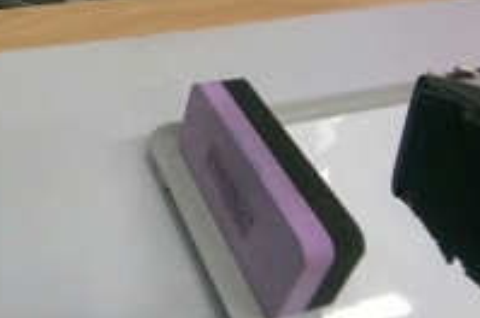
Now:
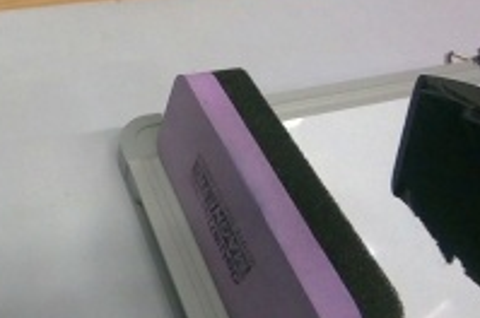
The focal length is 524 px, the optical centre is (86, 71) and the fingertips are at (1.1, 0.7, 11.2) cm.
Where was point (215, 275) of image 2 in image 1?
[228, 237]
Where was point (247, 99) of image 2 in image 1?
[248, 100]
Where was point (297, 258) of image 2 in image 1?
[284, 203]
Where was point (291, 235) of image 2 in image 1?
[281, 189]
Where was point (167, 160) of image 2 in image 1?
[187, 154]
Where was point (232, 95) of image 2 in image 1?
[237, 97]
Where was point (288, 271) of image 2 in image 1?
[277, 212]
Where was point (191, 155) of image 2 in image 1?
[205, 145]
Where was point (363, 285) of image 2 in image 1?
[333, 222]
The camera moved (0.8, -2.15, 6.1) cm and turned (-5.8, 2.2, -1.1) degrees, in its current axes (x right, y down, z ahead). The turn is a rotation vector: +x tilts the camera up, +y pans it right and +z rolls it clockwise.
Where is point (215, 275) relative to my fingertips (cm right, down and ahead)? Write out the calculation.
In image 1: (228, 237)
Lens distortion: small
With the camera's turn undone = (228, 237) rotated by (5.8, -2.2, 1.1) degrees = (201, 181)
Shift in y = 181 - 275 = -94 px
Pixels from centre = 181 - 71 = 110 px
Depth = (focal length × move down - pixels from centre × move ahead) / shift = (524 × (-2.15) - 110 × 6.1) / (-94) = (-1126.6 - 671) / (-94) = -1797.6 / (-94) = 19.1 cm
Right of the camera = (x - centre x) × depth / focal length = (215 - 86) × 19.1 / 524 = 4.7 cm
Down from the camera = (y - centre y) × depth / focal length = (275 - 71) × 19.1 / 524 = 7.4 cm
Offset = (right, down, depth) - fingertips = (4.7, 7.4, 19.1) - (1.1, 0.7, 11.2) = (3.6, 6.7, 7.9) cm
Between the fingers? no
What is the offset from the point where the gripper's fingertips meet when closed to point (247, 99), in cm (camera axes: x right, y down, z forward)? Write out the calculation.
In image 1: (248, 100)
Lens distortion: small
With the camera's turn undone = (248, 100) rotated by (5.8, -2.2, 1.1) degrees = (226, 50)
Shift in y = 50 - 99 = -49 px
Pixels from centre = 50 - 71 = -21 px
Depth = (focal length × move down - pixels from centre × move ahead) / shift = (524 × (-2.15) - (-21) × 6.1) / (-49) = (-1126.6 - (-128.1)) / (-49) = -998.5 / (-49) = 20.4 cm
Right of the camera = (x - centre x) × depth / focal length = (247 - 86) × 20.4 / 524 = 6.3 cm
Down from the camera = (y - centre y) × depth / focal length = (99 - 71) × 20.4 / 524 = 1.1 cm
Offset = (right, down, depth) - fingertips = (6.3, 1.1, 20.4) - (1.1, 0.7, 11.2) = (5.2, 0.4, 9.2) cm
Between the fingers? no
